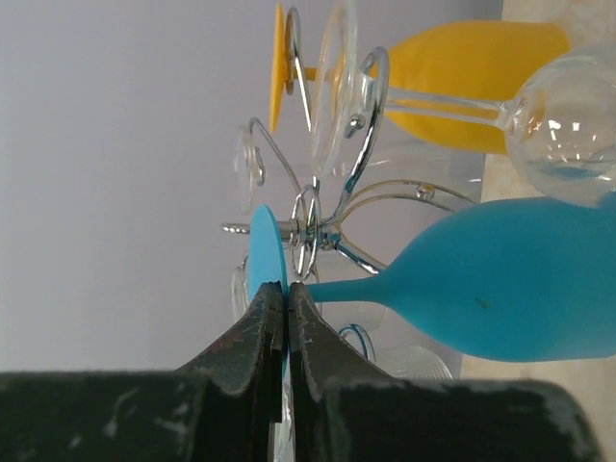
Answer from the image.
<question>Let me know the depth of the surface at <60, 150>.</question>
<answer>0.462 m.</answer>
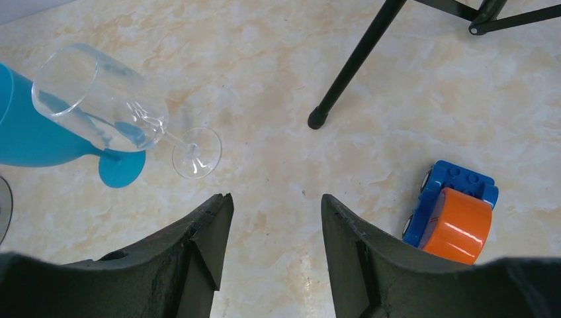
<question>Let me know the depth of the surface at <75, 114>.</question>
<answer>0.191 m.</answer>
